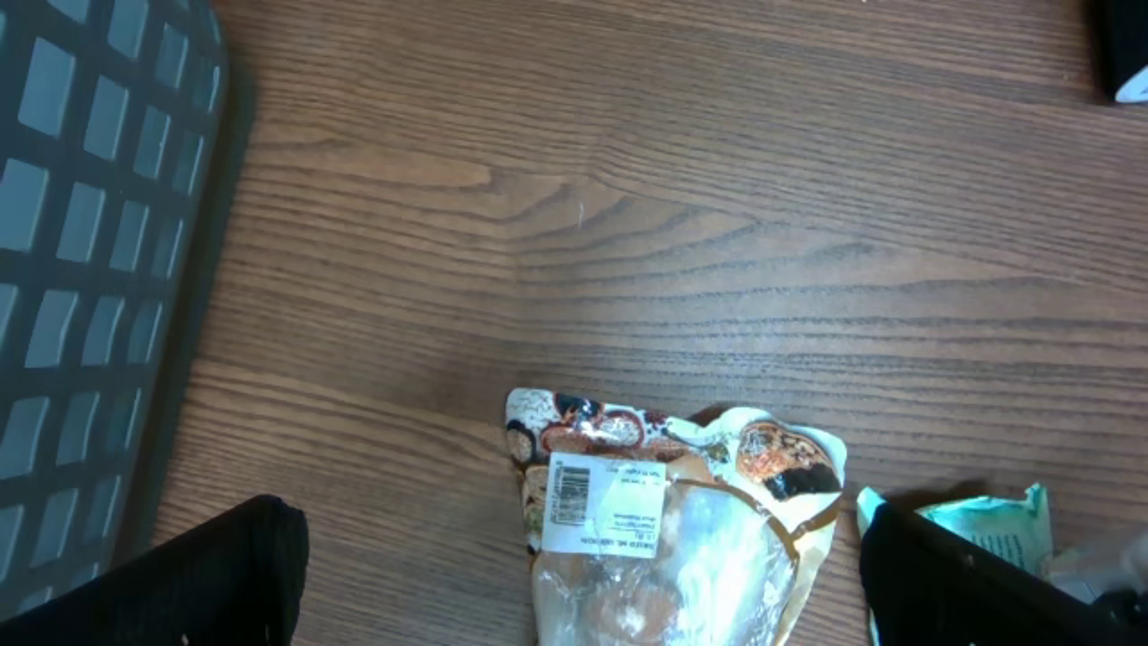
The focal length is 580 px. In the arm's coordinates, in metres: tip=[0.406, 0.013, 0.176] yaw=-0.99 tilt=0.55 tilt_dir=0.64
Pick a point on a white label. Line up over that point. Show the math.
White label: pixel (603, 492)
Spot straight below the gripper: (588, 436)
Error right in the picture: about 0.006 m
Error up in the picture: about -0.022 m
Picture right, in the arm's axes = (cos(yaw), sin(yaw)) = (cos(-0.99), sin(-0.99)) = (0.549, -0.836)
Picture up, in the arm's axes = (-sin(yaw), cos(yaw)) = (0.836, 0.549)
Move = error right * picture right + error up * picture up = 0.006 * (0.549, -0.836) + (-0.022) * (0.836, 0.549) = (-0.015, -0.017) m
Target = tip + move = (0.406, 0.013) + (-0.015, -0.017) = (0.391, -0.004) m
Length of the move = sqrt((-0.015)^2 + (-0.017)^2) = 0.023 m
Lined up before moving (within 0.02 m)? 0.023 >= 0.02, so no
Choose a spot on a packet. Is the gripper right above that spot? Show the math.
Packet: pixel (678, 510)
Spot straight below the gripper: (588, 436)
Error right in the picture: about 0.039 m
Error up in the picture: about -0.032 m
Picture right, in the arm's axes = (cos(yaw), sin(yaw)) = (cos(-0.99), sin(-0.99)) = (0.549, -0.836)
Picture up, in the arm's axes = (-sin(yaw), cos(yaw)) = (0.836, 0.549)
Move = error right * picture right + error up * picture up = 0.039 * (0.549, -0.836) + (-0.032) * (0.836, 0.549) = (-0.005, -0.050) m
Target = tip + move = (0.406, 0.013) + (-0.005, -0.050) = (0.401, -0.037) m
Length of the move = sqrt((-0.005)^2 + (-0.050)^2) = 0.050 m
Lined up (within 0.02 m)? 0.050 >= 0.02, so no
